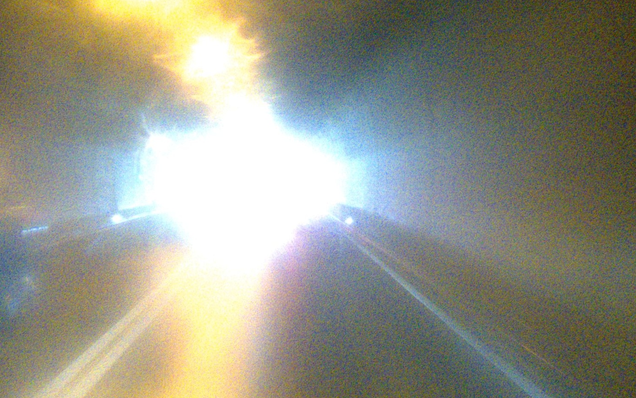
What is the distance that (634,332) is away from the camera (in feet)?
22.4

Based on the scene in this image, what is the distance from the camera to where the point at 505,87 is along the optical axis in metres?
12.0

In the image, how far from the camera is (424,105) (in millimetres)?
18369

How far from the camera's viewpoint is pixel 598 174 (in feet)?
28.8

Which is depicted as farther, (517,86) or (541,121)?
(517,86)

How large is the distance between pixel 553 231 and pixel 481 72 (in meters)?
3.95

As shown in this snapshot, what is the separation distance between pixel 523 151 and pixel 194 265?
569cm

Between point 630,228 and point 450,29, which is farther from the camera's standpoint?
point 450,29

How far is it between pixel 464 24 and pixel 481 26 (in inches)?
32.8

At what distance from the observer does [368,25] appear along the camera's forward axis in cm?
1818

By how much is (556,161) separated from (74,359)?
6782 millimetres

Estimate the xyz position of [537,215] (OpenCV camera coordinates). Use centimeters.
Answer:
(307, 22, 1051)

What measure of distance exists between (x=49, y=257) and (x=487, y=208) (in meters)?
7.64

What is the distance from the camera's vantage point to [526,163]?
1107 centimetres

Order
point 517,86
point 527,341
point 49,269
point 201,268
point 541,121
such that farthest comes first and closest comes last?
1. point 201,268
2. point 517,86
3. point 541,121
4. point 49,269
5. point 527,341

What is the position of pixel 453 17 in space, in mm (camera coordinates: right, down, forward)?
(2539, -3233, 13888)

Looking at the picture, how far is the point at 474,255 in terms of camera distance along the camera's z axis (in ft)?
43.4

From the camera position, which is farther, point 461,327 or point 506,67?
point 506,67

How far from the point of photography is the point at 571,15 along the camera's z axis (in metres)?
9.12

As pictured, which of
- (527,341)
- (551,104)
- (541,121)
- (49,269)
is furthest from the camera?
(541,121)

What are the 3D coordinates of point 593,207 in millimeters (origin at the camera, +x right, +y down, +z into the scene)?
(3201, 93, 8745)

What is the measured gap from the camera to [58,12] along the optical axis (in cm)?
1594

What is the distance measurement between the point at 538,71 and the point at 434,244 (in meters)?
6.09
